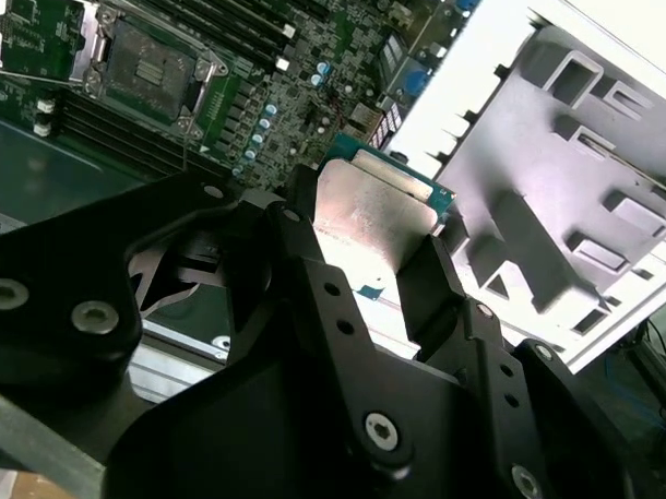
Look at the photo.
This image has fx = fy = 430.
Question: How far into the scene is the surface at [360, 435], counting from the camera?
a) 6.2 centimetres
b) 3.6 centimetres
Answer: a

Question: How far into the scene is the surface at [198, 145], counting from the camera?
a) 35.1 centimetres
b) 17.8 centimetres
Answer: a

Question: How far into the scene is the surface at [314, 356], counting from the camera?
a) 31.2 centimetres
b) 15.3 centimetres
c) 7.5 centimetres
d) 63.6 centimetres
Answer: c

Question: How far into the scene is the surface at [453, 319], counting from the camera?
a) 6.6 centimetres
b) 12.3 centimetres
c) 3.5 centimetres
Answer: b

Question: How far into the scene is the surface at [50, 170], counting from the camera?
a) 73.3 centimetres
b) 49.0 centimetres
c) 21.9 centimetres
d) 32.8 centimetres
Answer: d

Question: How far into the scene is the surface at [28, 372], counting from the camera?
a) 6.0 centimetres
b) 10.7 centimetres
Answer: a

